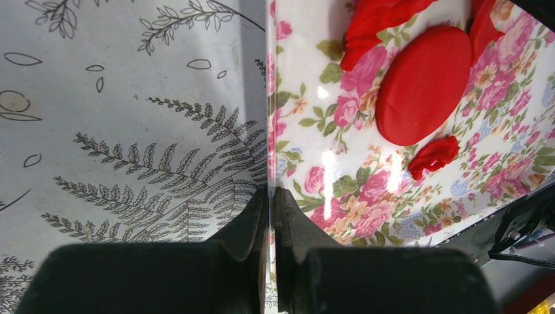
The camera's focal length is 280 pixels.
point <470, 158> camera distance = 21.9 centimetres.
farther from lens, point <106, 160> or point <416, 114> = Point <416, 114>.
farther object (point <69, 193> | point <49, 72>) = Point <69, 193>.
